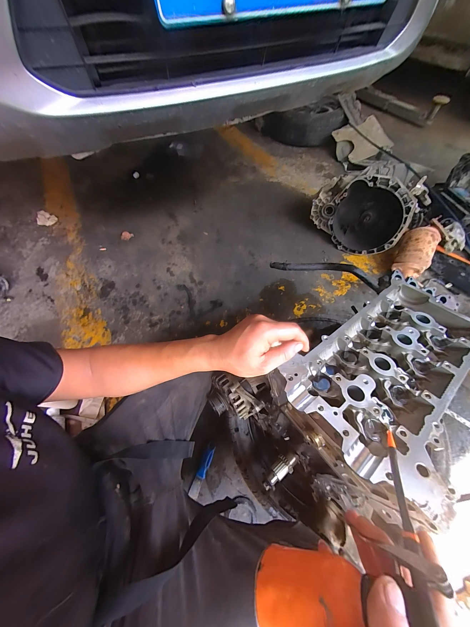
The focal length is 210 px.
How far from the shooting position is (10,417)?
22.1 cm

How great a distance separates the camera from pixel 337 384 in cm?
32.4

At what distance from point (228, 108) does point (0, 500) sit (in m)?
0.676

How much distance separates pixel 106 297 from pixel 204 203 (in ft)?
3.313

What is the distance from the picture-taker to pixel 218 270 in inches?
43.58

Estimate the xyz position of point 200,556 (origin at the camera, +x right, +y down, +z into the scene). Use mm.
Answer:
(-56, 392, 337)

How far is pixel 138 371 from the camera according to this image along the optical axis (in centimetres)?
32.9

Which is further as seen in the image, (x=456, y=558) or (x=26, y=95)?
(x=456, y=558)

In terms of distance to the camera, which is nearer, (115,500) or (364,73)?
(115,500)

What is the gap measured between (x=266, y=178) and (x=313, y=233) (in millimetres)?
689

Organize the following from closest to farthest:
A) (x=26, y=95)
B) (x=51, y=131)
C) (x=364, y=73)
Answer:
(x=26, y=95)
(x=51, y=131)
(x=364, y=73)

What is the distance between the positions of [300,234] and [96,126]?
3.571ft

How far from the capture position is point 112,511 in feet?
1.108

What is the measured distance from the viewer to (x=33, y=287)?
1.152 metres

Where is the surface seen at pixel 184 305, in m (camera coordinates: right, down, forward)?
(-0.245, -0.037, 1.010)

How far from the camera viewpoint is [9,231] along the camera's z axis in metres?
1.399

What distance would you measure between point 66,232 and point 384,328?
179.2 cm

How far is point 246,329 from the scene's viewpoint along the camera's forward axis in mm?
282

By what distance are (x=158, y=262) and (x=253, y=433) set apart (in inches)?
39.68

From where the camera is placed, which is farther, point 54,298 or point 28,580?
point 54,298

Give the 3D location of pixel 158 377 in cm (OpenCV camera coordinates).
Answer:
(-12.2, 10.3, 33.4)

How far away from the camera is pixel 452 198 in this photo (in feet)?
3.797

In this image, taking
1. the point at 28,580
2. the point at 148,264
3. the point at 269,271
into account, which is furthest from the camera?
the point at 148,264
